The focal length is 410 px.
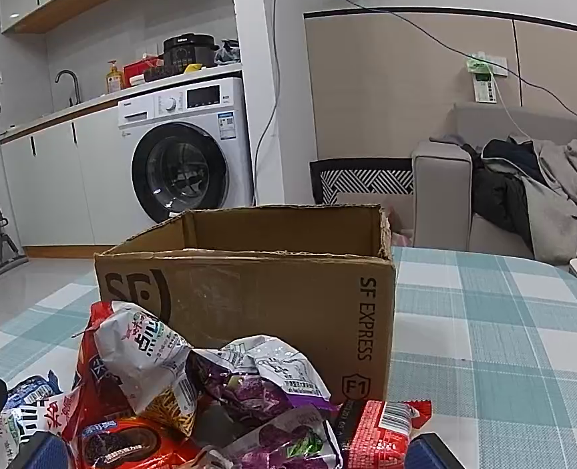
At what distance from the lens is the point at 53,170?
7.042 feet

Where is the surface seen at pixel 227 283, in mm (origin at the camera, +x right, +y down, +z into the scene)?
(-37, 29, 244)

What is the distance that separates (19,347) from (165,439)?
0.874 ft

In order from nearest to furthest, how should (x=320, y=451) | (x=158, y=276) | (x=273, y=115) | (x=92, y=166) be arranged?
1. (x=320, y=451)
2. (x=158, y=276)
3. (x=273, y=115)
4. (x=92, y=166)

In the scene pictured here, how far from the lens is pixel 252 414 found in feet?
0.642

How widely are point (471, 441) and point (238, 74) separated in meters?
1.676

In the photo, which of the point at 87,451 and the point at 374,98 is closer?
the point at 87,451

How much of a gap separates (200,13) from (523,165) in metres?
1.849

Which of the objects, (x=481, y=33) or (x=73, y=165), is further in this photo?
(x=73, y=165)

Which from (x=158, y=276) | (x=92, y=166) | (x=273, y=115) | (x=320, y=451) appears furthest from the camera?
(x=92, y=166)

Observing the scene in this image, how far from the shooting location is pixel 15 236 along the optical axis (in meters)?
2.410

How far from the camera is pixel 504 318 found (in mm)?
372

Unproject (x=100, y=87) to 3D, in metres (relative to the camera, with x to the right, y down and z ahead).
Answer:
(-1.212, -1.057, 2.466)

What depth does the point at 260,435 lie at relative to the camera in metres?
0.193

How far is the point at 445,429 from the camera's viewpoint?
0.230 m

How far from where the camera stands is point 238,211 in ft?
1.306

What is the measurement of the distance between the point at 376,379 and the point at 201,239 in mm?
240

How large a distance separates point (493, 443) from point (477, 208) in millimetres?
1128

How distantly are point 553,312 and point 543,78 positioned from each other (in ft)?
5.847

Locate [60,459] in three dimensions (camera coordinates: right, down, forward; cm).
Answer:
(-6.0, 5.8, 8.4)

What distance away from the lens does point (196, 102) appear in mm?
1662

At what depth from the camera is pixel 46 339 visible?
1.218 feet

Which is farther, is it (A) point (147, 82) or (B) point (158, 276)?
(A) point (147, 82)
